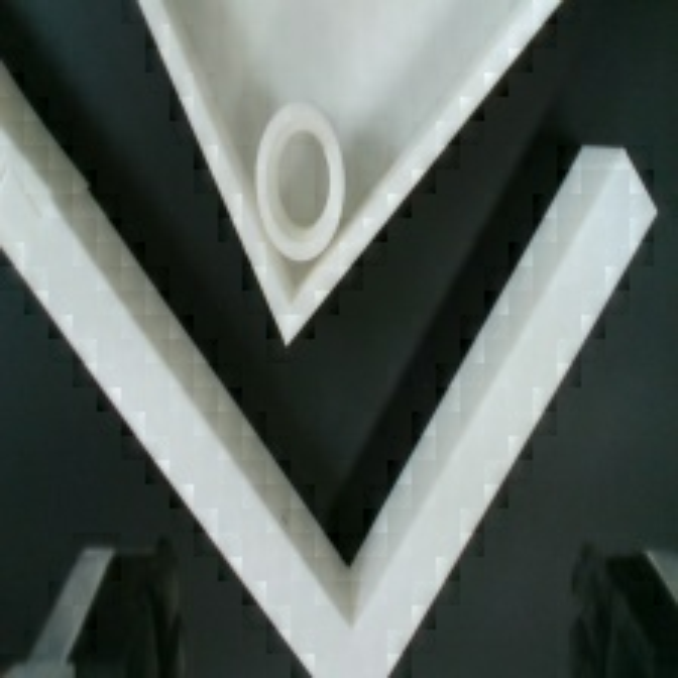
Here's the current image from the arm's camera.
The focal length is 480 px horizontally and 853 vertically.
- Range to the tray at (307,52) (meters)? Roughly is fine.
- Approximately 0.20 m.
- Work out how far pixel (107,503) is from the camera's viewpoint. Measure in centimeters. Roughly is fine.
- Maybe 22 cm.
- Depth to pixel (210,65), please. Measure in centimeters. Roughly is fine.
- Looks like 19 cm.
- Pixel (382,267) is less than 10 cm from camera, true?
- No
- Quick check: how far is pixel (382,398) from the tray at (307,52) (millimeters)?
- Estimated: 91 mm.
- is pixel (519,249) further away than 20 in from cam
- No
